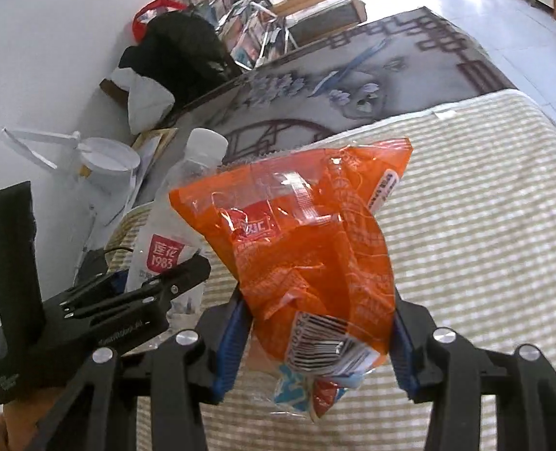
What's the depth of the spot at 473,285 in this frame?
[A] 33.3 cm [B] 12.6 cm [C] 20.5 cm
C
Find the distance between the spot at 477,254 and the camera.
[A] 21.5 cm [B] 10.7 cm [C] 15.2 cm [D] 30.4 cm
A
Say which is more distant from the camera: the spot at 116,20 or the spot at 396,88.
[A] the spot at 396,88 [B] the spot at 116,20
B
